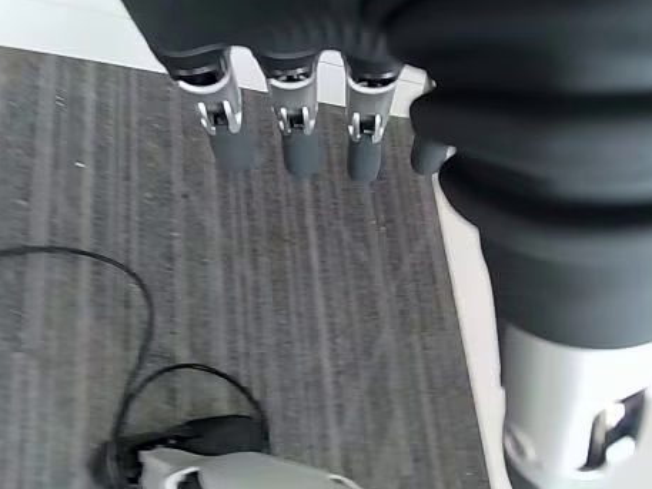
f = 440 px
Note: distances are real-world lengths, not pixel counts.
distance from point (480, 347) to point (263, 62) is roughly 0.691 m
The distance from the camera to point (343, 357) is 0.661 m.
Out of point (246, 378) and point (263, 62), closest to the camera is point (263, 62).
